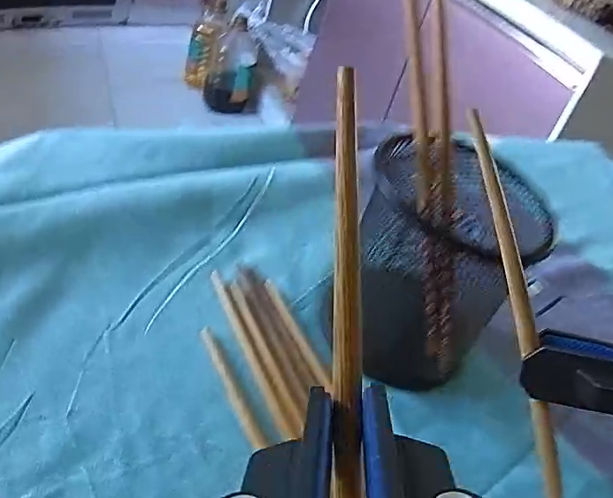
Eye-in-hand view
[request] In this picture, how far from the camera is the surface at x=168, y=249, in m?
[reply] I'd say 0.284 m.
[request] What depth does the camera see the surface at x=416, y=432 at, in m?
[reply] The camera is 0.242 m from the surface at x=416, y=432.
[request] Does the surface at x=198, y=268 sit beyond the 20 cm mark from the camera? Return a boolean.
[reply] True
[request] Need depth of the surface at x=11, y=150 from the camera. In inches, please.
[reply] 11.6 in or so.
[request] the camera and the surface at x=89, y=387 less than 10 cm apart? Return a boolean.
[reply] False
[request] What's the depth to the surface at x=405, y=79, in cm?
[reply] It's roughly 115.7 cm from the lens.
